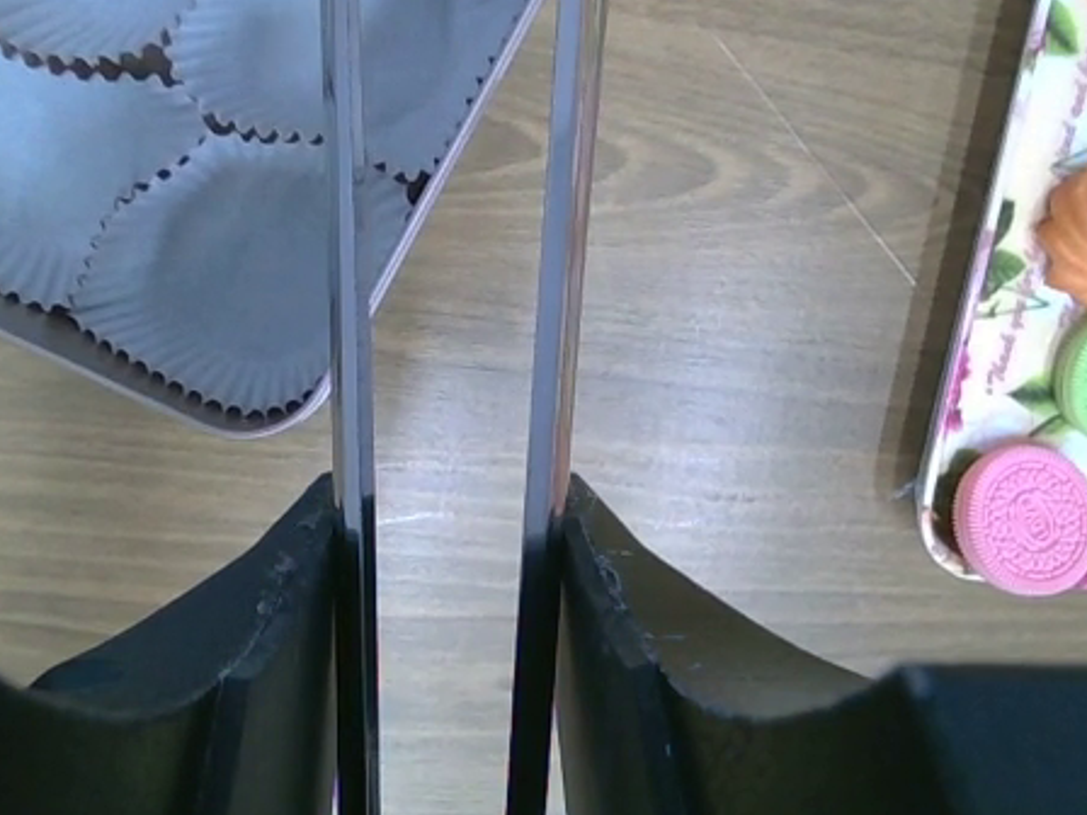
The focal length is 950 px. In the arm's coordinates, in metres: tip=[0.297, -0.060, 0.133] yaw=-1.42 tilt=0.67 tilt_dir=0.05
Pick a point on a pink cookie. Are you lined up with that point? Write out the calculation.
Pink cookie: at (1027, 510)
Going straight down, the gripper lands at: (420, 351)
Gap right in the image: about 0.178 m
Gap up in the image: about -0.050 m
Image right, in the arm's axes = (cos(yaw), sin(yaw)) = (cos(-1.42), sin(-1.42)) = (0.150, -0.989)
Image up, in the arm's axes = (-sin(yaw), cos(yaw)) = (0.989, 0.150)
Move = gap right * image right + gap up * image up = 0.178 * (0.150, -0.989) + (-0.050) * (0.989, 0.150) = (-0.023, -0.184) m
Goal = tip + move = (0.297, -0.060) + (-0.023, -0.184) = (0.274, -0.244) m
Distance to move = sqrt((-0.023)^2 + (-0.184)^2) = 0.185 m
Lined up (within 0.02 m)? 0.185 >= 0.02, so no
